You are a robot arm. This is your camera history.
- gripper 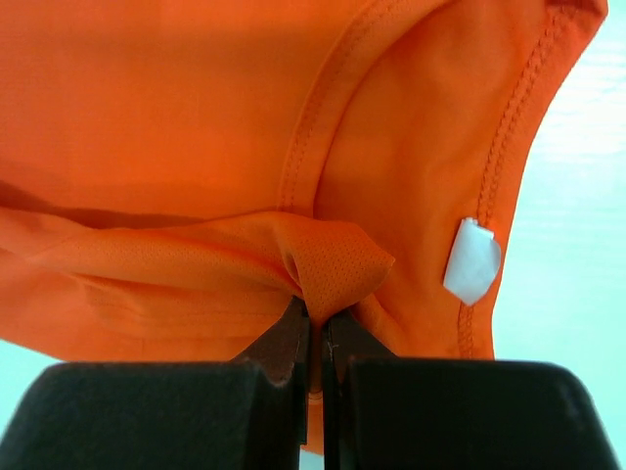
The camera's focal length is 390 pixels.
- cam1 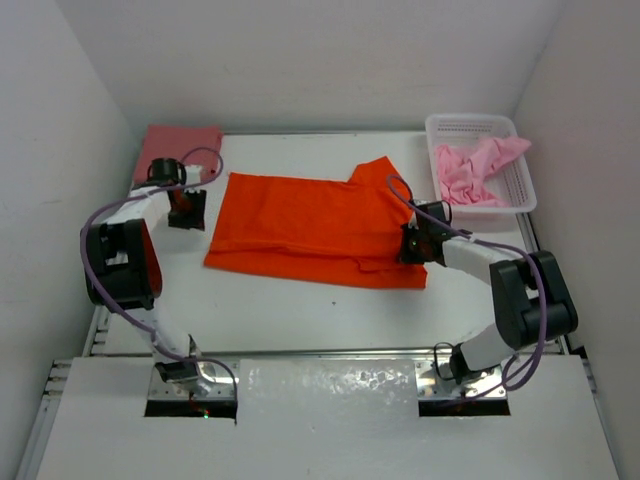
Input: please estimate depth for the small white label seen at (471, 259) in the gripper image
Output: 132 mm
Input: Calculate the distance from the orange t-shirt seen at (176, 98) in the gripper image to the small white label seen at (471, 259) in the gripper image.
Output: 124 mm
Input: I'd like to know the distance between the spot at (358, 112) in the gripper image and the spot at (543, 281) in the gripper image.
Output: 92 mm
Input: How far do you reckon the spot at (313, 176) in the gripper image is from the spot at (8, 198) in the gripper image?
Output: 146 mm
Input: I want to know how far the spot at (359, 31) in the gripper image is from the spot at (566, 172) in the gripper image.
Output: 83 mm
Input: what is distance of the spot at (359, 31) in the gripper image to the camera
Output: 120 mm
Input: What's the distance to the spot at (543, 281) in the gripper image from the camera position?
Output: 141 mm
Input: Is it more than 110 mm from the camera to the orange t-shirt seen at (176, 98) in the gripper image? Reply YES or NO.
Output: YES
